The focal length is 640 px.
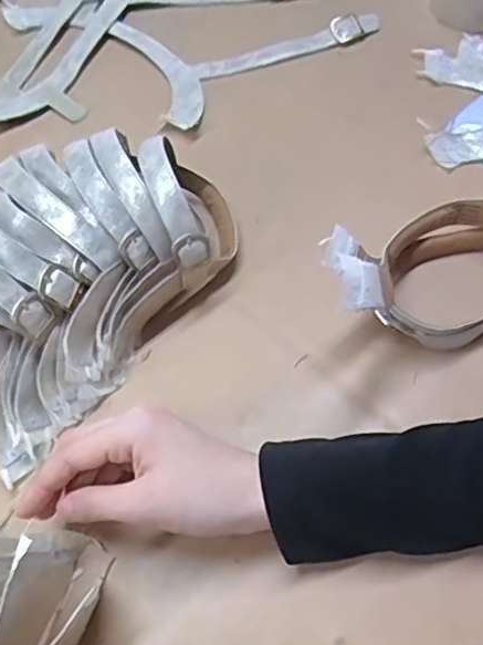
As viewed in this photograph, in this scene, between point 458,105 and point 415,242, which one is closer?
point 415,242

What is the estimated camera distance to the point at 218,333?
455 mm

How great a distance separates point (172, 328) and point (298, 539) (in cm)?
18.4

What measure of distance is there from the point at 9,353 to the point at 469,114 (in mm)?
406

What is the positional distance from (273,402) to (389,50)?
14.33 inches

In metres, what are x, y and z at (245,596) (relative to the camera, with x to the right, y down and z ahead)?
(0.002, 0.155, 0.351)

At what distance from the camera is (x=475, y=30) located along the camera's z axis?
597mm

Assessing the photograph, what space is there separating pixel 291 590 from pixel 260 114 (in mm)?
393

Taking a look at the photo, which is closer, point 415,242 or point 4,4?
point 415,242

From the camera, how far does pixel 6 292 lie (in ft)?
1.310

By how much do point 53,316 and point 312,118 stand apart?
28.9cm

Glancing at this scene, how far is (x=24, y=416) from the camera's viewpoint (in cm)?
40.8

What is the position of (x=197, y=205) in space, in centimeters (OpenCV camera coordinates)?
(-3.4, -9.0, 51.6)

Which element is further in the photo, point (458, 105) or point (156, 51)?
point (156, 51)

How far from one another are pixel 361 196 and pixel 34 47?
34.4 cm

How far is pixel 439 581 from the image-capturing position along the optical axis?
0.341 meters

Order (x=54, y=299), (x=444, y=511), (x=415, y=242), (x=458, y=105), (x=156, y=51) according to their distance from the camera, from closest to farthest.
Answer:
(x=444, y=511) < (x=54, y=299) < (x=415, y=242) < (x=458, y=105) < (x=156, y=51)

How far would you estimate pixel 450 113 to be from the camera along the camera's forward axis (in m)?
0.552

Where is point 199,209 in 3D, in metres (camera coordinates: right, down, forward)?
(-0.032, -0.087, 0.515)

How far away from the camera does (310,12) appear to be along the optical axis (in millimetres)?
656

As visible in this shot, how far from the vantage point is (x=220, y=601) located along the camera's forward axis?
352mm

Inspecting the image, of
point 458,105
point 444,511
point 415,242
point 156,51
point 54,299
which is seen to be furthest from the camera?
point 156,51

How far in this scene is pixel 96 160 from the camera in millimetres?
434
